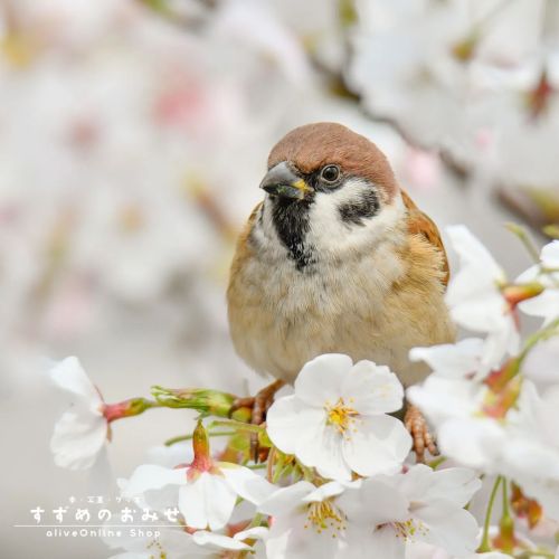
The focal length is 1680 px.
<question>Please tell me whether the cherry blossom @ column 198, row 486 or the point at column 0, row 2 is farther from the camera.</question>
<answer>the point at column 0, row 2</answer>
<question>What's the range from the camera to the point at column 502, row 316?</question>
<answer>roughly 41.9 cm</answer>
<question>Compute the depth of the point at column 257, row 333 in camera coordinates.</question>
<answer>roughly 58.8 cm</answer>
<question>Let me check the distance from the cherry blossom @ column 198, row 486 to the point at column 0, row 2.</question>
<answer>roughly 29.0 cm</answer>
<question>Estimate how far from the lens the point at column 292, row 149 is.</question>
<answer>roughly 55.4 cm</answer>
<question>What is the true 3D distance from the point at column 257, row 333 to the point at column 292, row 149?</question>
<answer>roughly 7.2 cm</answer>
